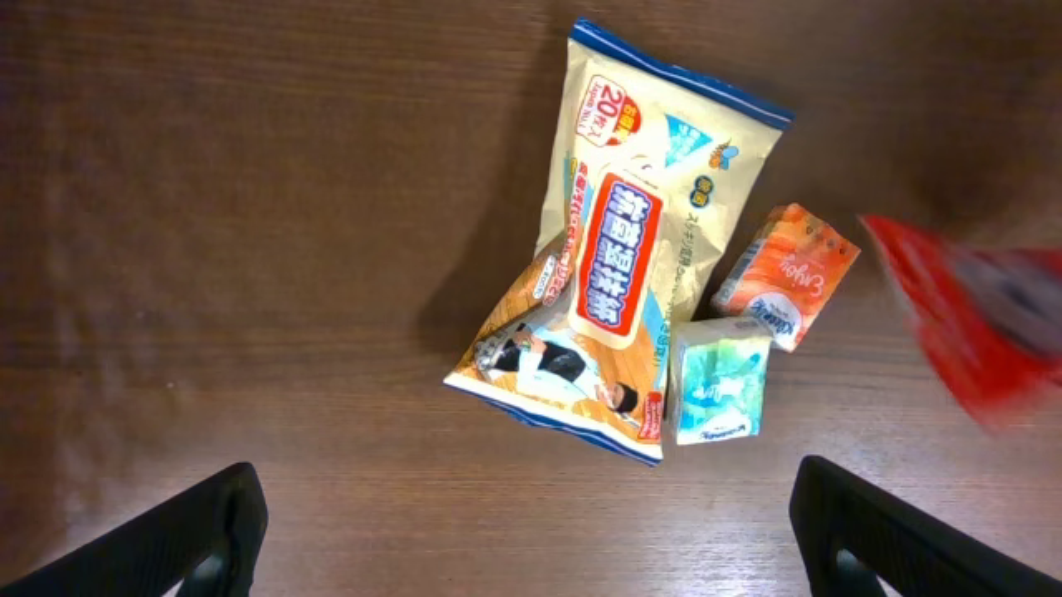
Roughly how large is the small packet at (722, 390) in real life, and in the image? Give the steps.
True size ≈ 7.2 cm
Endpoints: (720, 319), (724, 439)
Size in the image = √((724 - 720)² + (439 - 319)²) = 120 px
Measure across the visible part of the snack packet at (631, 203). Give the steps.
True size ≈ 21.6 cm
Endpoints: (548, 425), (682, 70)
Size in the image = √((682 - 548)² + (425 - 70)²) = 379 px
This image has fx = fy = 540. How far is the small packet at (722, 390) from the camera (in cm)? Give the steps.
Depth = focal length · true size / size in the image = 540 · 7.2 / 120 = 32.4 cm
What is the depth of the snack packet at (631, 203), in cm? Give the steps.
Depth = focal length · true size / size in the image = 540 · 21.6 / 379 = 30.8 cm
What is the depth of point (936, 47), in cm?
34.0
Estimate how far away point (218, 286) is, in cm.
31.7
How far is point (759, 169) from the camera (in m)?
0.33
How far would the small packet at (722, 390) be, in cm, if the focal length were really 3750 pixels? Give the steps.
Depth = focal length · true size / size in the image = 3750 · 7.2 / 120 = 225.0 cm
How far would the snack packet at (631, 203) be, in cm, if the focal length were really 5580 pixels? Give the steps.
Depth = focal length · true size / size in the image = 5580 · 21.6 / 379 = 318.0 cm
